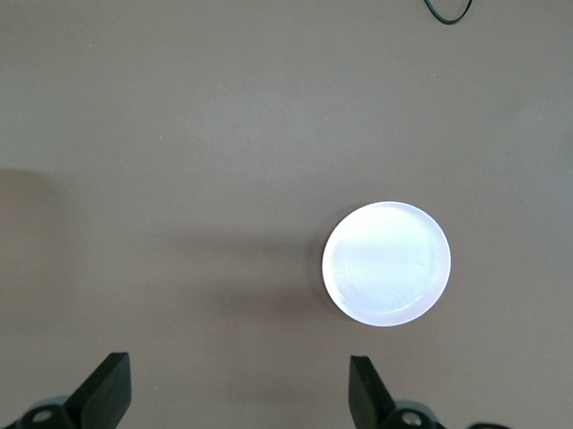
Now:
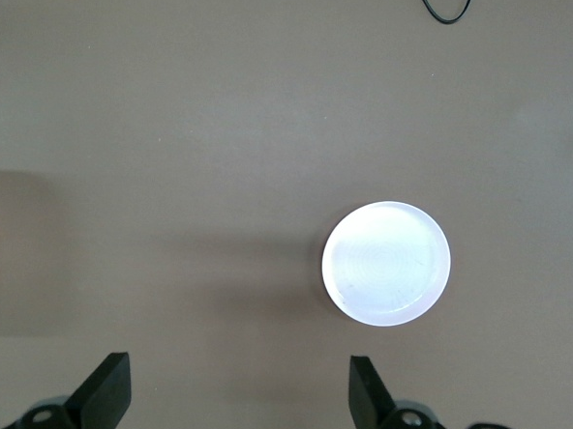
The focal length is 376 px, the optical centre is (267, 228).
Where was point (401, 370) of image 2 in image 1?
[401, 370]
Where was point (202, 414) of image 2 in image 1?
[202, 414]
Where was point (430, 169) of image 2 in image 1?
[431, 169]
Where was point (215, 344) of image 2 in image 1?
[215, 344]
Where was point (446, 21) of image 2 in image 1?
[448, 21]
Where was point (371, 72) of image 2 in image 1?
[372, 72]
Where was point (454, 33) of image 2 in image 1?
[455, 33]
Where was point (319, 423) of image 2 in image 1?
[319, 423]
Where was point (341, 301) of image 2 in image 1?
[341, 301]
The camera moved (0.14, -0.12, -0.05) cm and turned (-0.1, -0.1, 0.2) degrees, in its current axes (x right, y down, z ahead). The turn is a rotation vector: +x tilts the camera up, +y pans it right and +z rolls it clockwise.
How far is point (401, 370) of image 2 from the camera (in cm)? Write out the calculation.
In image 1: (401, 370)
Lens distortion: small
Corrected for the turn = (401, 370) rotated by (0.1, 0.1, -0.2) degrees = (402, 369)
Parallax in x = 402 - 401 = 1 px, too small to triangulate
Depth by eye ≈ 57.8 cm
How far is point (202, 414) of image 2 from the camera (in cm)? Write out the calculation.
In image 1: (202, 414)
Lens distortion: small
Corrected for the turn = (202, 414) rotated by (0.1, 0.1, -0.2) degrees = (203, 413)
Parallax in x = 203 - 202 = 1 px, too small to triangulate
Depth by eye ≈ 59.5 cm
